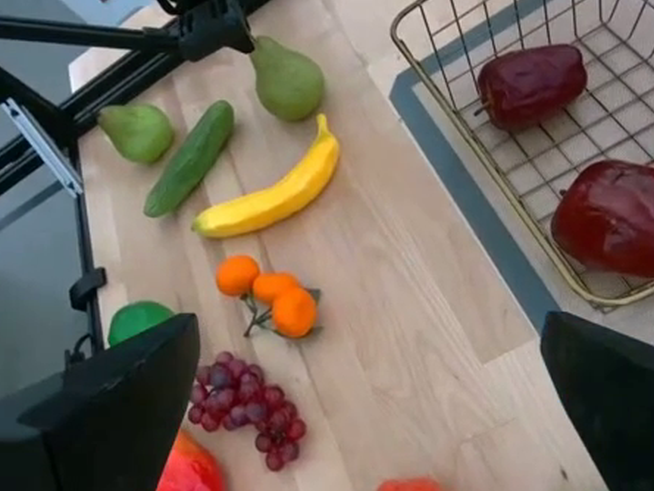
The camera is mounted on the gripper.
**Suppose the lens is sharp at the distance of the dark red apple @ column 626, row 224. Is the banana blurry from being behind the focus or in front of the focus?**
behind the focus

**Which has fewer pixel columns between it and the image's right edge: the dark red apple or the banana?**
the dark red apple

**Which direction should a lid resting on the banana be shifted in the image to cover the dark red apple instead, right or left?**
right

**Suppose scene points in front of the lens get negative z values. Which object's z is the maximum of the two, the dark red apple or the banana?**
the dark red apple

